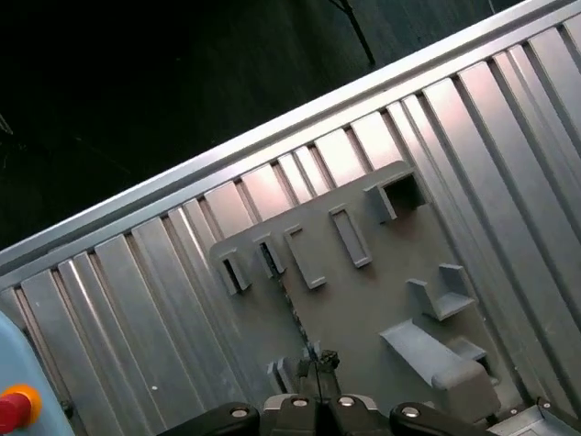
Of point (548, 231) and point (37, 182), which sits deeper in the scene? Format: JSON
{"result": "point (37, 182)"}
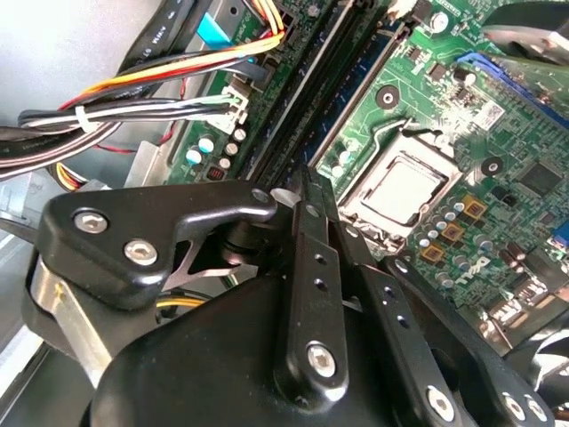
Of point (444, 336) and point (408, 257), which sits deeper in the scene? Format: JSON
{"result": "point (408, 257)"}
